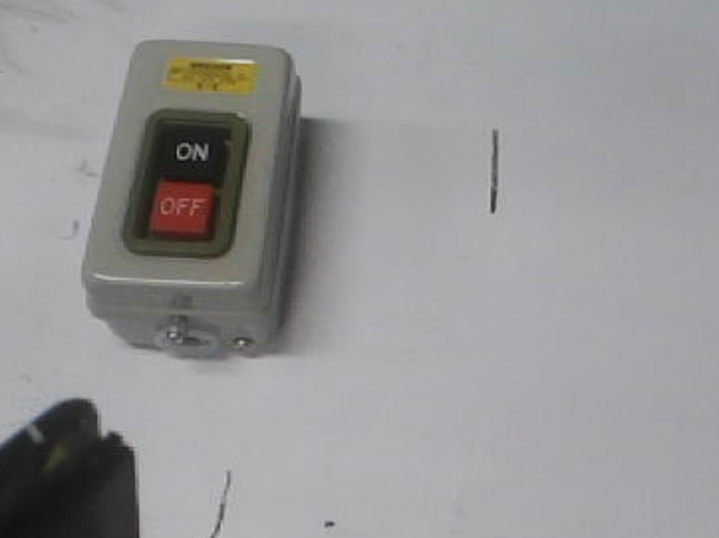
Which is farther out, point (622, 22) or point (475, 445)?
Answer: point (622, 22)
I need the actual distance from point (332, 100) to point (219, 193), not the on-screen one.
Answer: roughly 9.8 cm
Find the real distance, not the image one, between point (475, 445) and point (26, 284).
Answer: roughly 16.7 cm
From the camera, how far is point (292, 537)?
Answer: roughly 31.7 cm
From this vantage point, how far off is point (263, 102)?
Answer: roughly 32.9 cm
does point (219, 193) sit closer to the lens than point (332, 100) does
(Y/N)
Answer: Y
Report the depth value at point (26, 284).
Answer: roughly 35.8 cm
